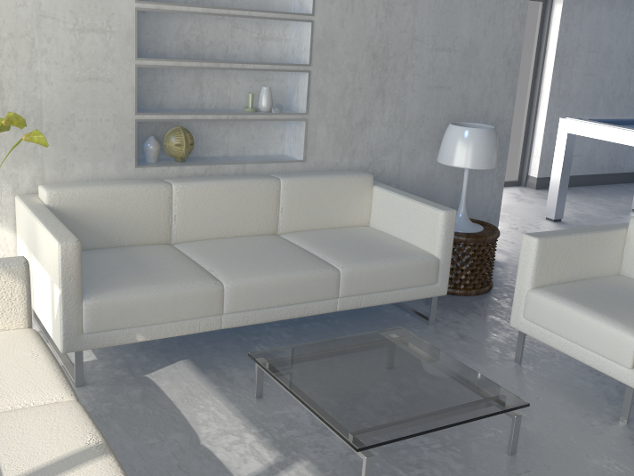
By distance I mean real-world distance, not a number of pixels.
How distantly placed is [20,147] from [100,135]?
1.17ft

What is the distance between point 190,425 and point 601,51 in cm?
619

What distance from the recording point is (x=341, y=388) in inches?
109

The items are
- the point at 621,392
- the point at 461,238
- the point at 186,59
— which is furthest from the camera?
the point at 461,238

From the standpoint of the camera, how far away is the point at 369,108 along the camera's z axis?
14.4 ft

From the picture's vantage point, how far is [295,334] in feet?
12.2

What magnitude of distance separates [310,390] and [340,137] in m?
1.94

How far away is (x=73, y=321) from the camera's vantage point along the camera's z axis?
2978 mm

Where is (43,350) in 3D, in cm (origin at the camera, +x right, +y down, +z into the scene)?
(-86, 35, 249)

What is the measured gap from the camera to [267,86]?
419 centimetres

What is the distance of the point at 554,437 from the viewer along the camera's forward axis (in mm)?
2915

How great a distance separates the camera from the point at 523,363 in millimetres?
3555

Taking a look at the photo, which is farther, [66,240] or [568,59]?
[568,59]

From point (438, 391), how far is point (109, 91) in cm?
203

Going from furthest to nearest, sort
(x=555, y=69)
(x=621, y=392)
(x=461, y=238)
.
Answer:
1. (x=555, y=69)
2. (x=461, y=238)
3. (x=621, y=392)

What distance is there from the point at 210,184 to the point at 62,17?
38.1 inches

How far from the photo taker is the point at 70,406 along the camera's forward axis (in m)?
2.17

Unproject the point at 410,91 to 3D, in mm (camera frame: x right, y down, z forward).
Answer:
(533, -837, 4505)

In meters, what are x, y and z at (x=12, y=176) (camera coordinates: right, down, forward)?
(-1.35, -0.27, 3.53)

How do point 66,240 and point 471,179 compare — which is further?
point 471,179

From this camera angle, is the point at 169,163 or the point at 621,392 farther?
the point at 169,163

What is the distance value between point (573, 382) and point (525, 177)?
4.51 meters

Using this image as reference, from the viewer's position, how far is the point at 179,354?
3.42 metres
